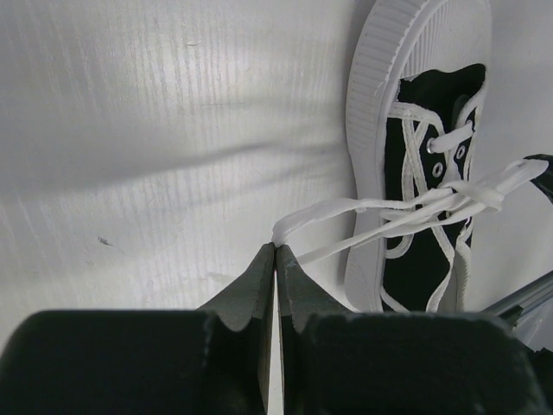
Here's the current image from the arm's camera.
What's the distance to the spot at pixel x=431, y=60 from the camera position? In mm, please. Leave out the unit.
169
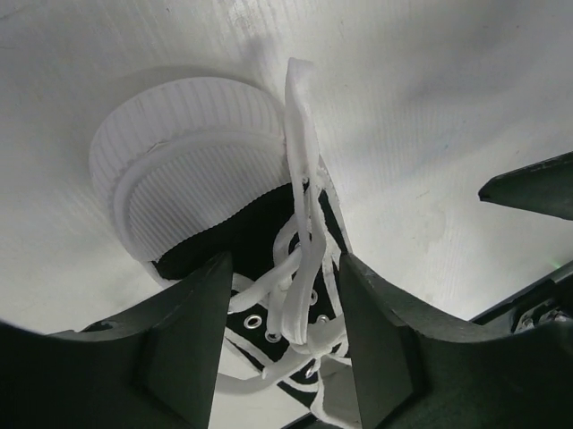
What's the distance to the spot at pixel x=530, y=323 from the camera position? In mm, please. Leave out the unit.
511
